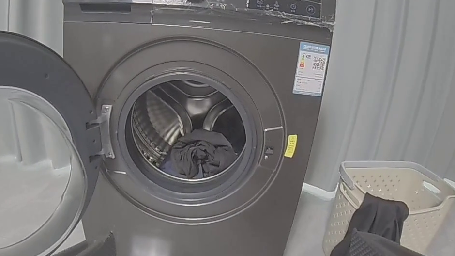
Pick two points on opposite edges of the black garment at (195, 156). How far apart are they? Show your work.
Actual size ≈ 17.8 cm
Edge pixels: (173, 169), (226, 140)
Apparent size = √((226 - 173)² + (169 - 140)²) = 60 px
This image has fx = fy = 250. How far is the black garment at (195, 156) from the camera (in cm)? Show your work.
Depth = focal length × actual size / apparent size = 250 × 17.8 / 60 = 74.2 cm
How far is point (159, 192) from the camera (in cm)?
60.9
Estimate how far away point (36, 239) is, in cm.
39.0
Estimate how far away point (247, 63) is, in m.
0.522
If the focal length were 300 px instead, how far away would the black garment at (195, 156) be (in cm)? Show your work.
Depth = focal length × actual size / apparent size = 300 × 17.8 / 60 = 89.0 cm
